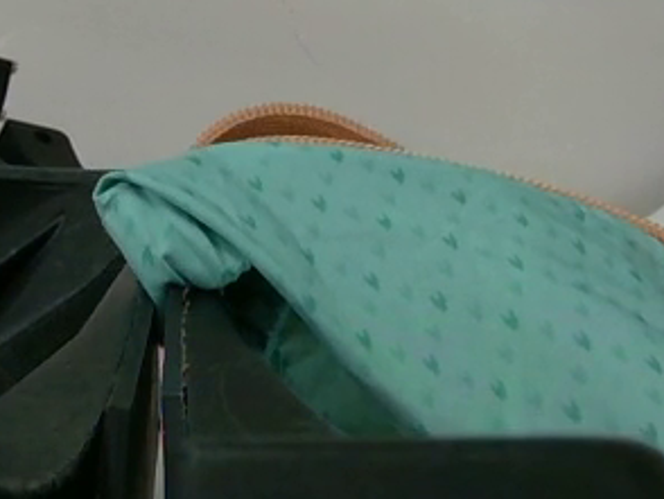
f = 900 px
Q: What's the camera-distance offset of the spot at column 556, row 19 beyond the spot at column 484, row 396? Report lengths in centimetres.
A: 64.3
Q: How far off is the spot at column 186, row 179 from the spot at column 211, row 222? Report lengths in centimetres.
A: 1.0
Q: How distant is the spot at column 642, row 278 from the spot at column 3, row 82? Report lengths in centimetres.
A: 23.4
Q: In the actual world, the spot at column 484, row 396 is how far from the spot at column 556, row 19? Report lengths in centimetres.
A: 69.8
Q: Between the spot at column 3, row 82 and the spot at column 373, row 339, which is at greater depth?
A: spot at column 3, row 82
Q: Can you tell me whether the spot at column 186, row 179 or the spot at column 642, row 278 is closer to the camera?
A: spot at column 186, row 179
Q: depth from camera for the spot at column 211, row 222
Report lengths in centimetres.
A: 12.2
